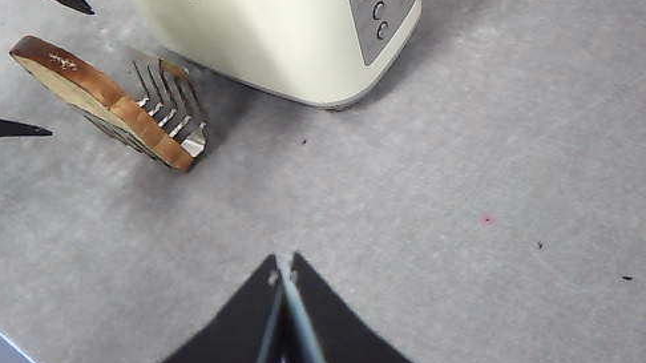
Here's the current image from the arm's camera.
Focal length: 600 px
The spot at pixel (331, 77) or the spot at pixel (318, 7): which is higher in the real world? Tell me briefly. It's the spot at pixel (318, 7).
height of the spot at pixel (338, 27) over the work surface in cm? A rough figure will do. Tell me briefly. It's 10 cm up.
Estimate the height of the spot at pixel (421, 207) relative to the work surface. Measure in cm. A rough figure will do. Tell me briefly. Its height is 0 cm.
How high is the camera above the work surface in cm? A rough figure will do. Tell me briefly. It's 40 cm up.
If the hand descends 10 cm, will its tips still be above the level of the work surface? yes
